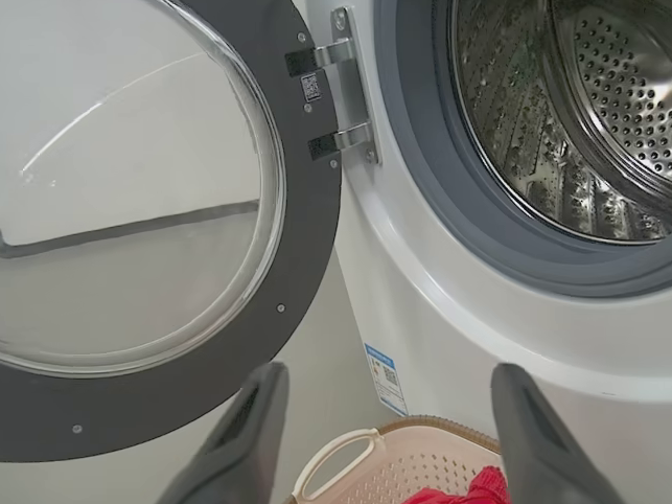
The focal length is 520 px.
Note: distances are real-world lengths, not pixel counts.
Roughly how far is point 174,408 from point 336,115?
0.31 m

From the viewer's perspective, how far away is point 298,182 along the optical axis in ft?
1.56

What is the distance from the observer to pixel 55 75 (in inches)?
15.40

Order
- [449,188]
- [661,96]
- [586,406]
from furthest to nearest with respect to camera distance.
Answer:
[661,96] > [449,188] > [586,406]

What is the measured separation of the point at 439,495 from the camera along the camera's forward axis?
1.317ft

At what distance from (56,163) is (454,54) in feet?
1.08

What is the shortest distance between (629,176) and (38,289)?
61.4 cm

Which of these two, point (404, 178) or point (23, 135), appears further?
point (404, 178)

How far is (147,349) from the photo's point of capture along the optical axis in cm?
46.6

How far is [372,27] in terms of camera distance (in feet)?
1.42

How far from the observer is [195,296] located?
0.48 metres

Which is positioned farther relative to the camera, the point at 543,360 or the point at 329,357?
the point at 329,357

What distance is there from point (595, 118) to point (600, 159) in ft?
0.16

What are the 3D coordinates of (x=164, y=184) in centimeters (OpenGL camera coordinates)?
(-14.0, 5.5, -44.1)

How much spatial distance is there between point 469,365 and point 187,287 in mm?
272

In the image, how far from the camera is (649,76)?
1.785ft

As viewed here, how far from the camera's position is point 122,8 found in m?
0.40

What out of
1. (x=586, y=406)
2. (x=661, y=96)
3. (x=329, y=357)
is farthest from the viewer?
(x=329, y=357)

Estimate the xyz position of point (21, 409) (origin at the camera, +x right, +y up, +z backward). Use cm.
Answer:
(-25.4, -12.8, -42.1)

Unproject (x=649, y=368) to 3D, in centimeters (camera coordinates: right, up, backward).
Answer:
(21.5, -7.9, -32.9)

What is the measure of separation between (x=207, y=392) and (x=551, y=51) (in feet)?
1.77

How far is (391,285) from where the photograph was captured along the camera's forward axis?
535 mm
